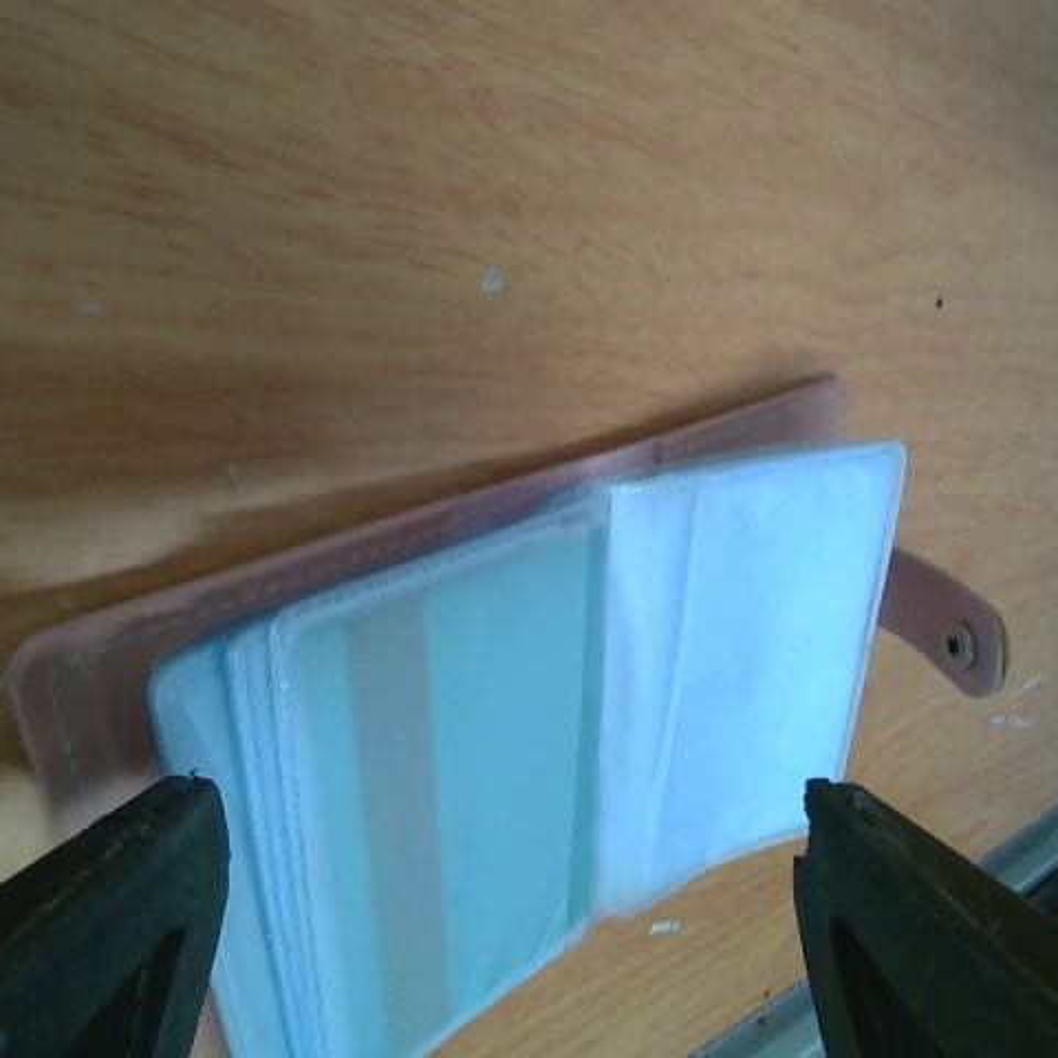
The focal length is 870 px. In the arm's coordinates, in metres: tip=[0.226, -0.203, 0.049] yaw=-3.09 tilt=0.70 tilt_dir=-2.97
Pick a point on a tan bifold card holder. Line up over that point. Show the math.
Tan bifold card holder: pixel (483, 717)
Where the gripper would land: (374, 712)
Error right in the image ≈ 0.019 m
Error up in the image ≈ -0.008 m
Image right, in the arm's axes = (cos(yaw), sin(yaw)) = (cos(-3.09), sin(-3.09)) = (-0.999, -0.052)
Image up, in the arm's axes = (-sin(yaw), cos(yaw)) = (0.052, -0.999)
Move = error right * image right + error up * image up = 0.019 * (-0.999, -0.052) + (-0.008) * (0.052, -0.999) = (-0.019, 0.007) m
New position = tip + move = (0.226, -0.203) + (-0.019, 0.007) = (0.207, -0.196) m
Length of the move = sqrt((-0.019)^2 + 0.007^2) = 0.02025 m
Lined up before moving (within 0.02 m)? 0.02025 >= 0.02, so no
